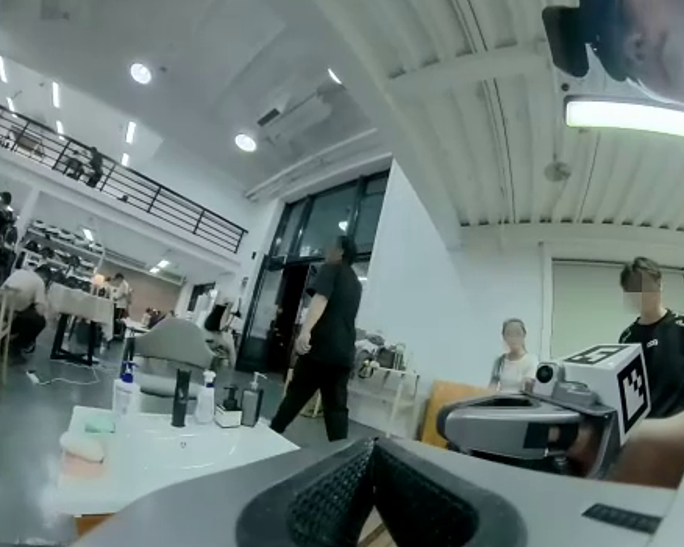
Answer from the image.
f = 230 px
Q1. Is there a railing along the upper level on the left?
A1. Yes, a dark railing runs along the upper level.

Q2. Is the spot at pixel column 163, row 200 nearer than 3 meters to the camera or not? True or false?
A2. false

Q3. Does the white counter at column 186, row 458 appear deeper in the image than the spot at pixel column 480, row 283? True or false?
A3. false

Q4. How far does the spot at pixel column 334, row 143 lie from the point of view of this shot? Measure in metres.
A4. 5.16 meters

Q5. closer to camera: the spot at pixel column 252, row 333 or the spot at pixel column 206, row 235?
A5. the spot at pixel column 252, row 333

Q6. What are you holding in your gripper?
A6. Nothing that I can see.

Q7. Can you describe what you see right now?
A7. I see a large indoor workspace with a white sink and several bottles in front of me, a person in black walking past, other people around the room, and a device with a black-and-white marker on the right.

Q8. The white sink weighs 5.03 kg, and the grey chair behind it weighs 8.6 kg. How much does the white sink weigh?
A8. The white sink weighs 5.03 kg.

